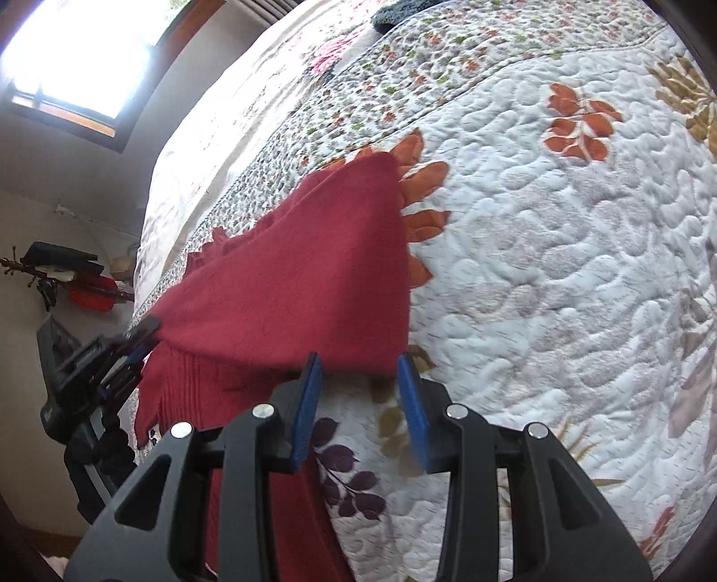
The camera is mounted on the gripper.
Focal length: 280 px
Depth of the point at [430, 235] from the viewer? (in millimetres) approximately 178 millimetres
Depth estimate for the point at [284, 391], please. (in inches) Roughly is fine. approximately 4 inches
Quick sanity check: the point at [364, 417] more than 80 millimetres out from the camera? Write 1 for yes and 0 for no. 1
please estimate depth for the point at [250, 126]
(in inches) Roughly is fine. approximately 17 inches
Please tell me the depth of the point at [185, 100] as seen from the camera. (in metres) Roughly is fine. approximately 1.19 metres
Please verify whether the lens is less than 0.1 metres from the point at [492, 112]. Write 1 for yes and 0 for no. 0
